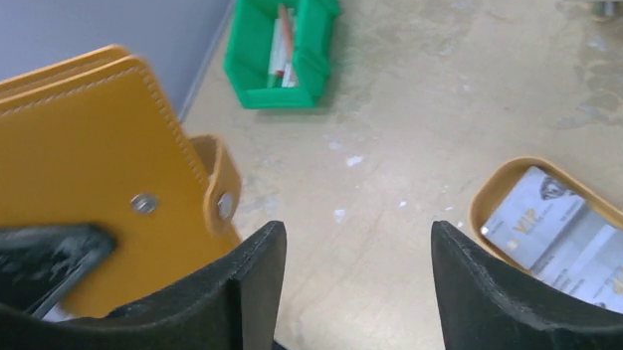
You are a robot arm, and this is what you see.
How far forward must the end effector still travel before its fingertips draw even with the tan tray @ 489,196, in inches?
7.2in
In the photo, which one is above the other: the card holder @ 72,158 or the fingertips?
the card holder @ 72,158
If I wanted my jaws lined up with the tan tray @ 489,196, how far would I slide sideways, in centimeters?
13.0cm to the right
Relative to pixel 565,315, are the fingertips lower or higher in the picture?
higher
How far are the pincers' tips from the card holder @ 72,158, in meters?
0.098m
